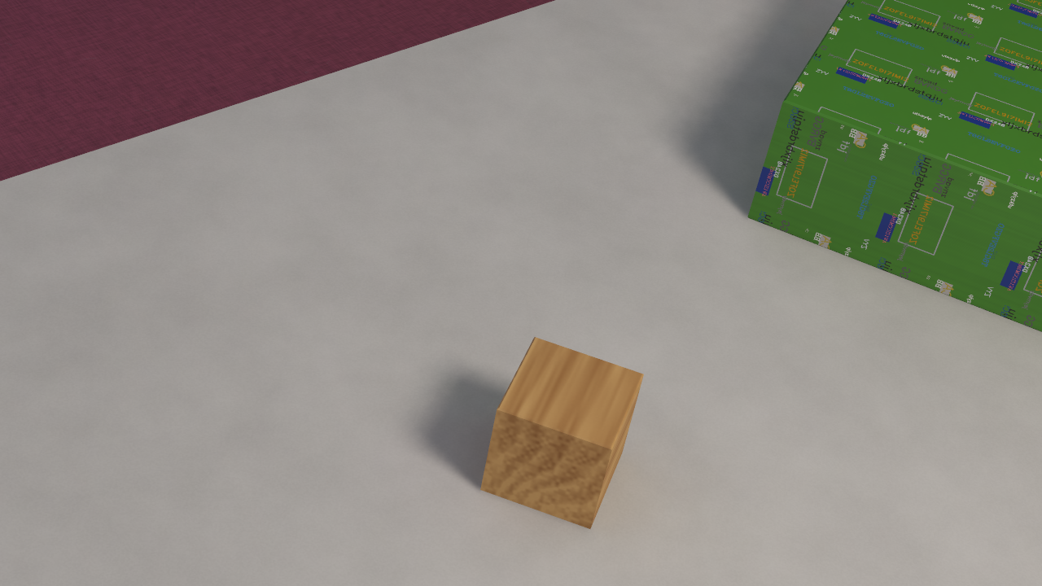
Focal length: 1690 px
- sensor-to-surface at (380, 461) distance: 0.565 m.
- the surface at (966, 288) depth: 0.677 m.
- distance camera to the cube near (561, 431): 0.535 m.
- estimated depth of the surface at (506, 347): 0.619 m.
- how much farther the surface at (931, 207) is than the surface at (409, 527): 0.118 m.
